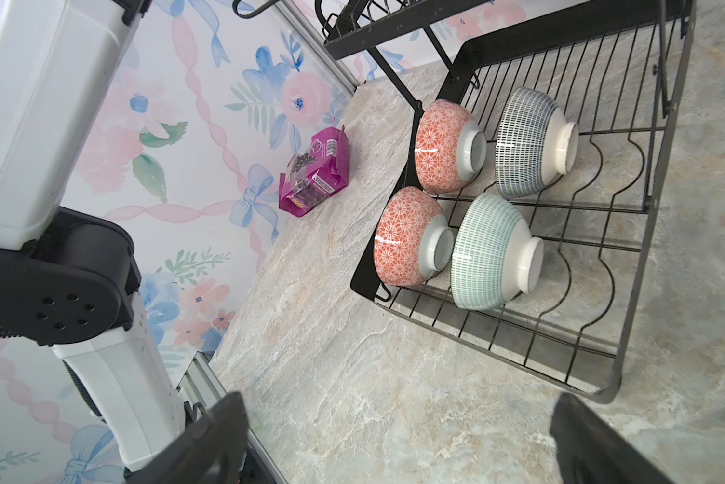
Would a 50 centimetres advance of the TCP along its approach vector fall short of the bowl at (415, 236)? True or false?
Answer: False
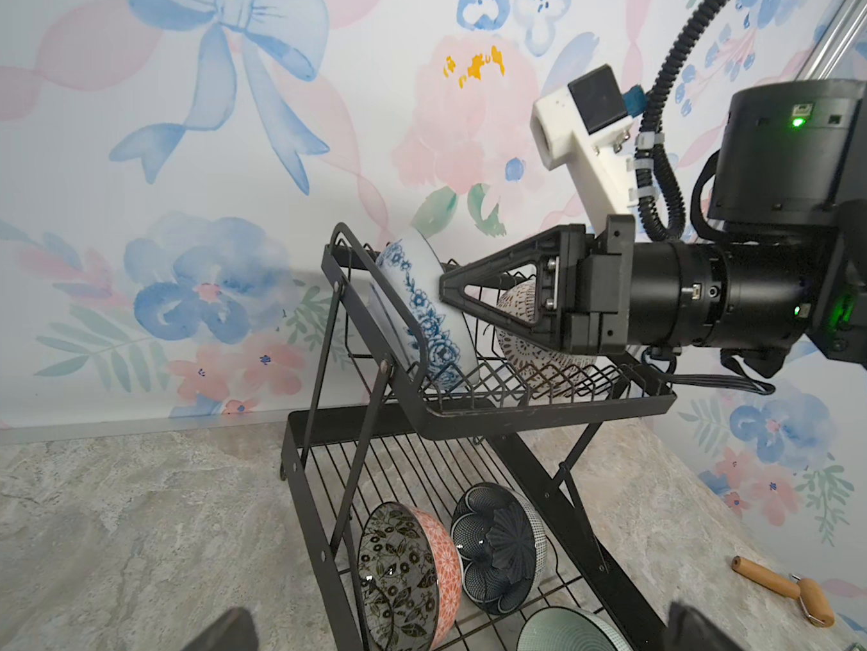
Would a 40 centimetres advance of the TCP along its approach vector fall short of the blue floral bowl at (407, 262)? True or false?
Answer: False
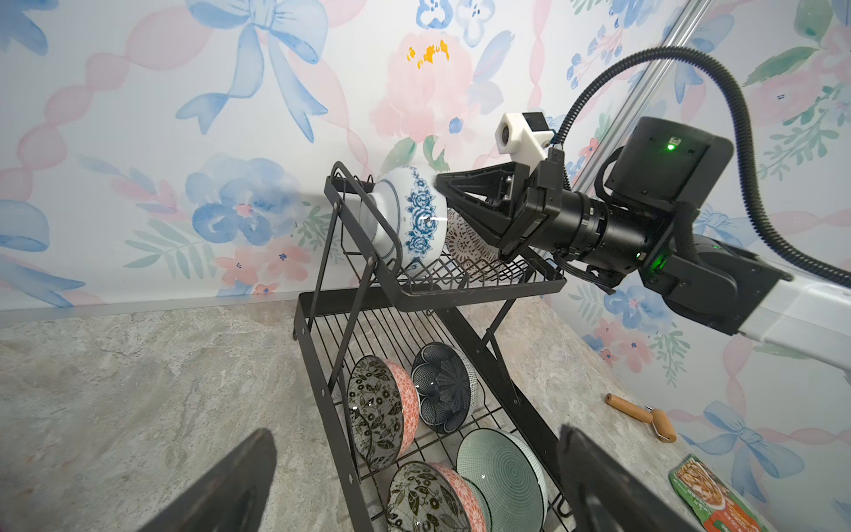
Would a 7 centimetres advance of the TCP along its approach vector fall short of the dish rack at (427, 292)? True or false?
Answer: True
